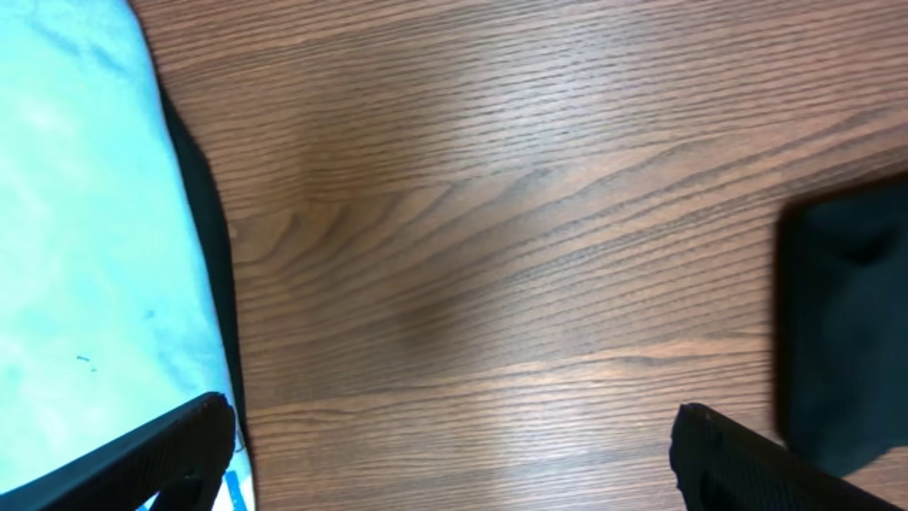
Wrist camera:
The gap from the gripper tips to the black cloth at (843, 233) is around 0.291m.
